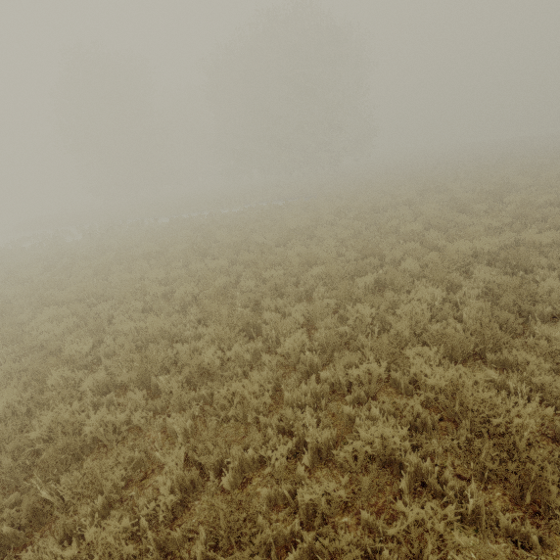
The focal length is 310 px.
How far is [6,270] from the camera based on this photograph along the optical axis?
49.8 ft

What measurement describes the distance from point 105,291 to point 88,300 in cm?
116

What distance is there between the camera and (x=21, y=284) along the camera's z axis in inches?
490

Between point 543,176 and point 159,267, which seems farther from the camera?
point 543,176

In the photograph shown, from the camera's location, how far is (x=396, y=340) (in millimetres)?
5417

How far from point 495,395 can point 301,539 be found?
284 centimetres

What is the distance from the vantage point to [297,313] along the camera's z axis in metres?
6.42

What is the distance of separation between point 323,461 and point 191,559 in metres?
1.67

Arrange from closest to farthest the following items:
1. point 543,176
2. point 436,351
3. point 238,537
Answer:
point 238,537, point 436,351, point 543,176

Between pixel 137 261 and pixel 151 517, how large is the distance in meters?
10.2

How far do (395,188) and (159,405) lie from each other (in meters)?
18.2

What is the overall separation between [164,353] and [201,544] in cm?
342

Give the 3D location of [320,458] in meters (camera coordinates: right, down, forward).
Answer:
(0.48, 2.13, 3.80)

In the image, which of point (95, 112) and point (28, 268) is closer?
point (28, 268)

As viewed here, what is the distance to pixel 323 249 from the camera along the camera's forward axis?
10.6 metres

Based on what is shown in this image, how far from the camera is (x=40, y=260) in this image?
15347 mm

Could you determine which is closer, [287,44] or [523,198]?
[523,198]

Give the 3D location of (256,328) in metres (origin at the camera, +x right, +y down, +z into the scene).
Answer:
(-0.52, 1.04, 6.74)

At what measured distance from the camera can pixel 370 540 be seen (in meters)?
2.86

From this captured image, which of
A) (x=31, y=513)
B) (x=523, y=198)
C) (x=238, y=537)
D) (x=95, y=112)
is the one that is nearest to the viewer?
(x=238, y=537)

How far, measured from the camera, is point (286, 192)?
26.8 m
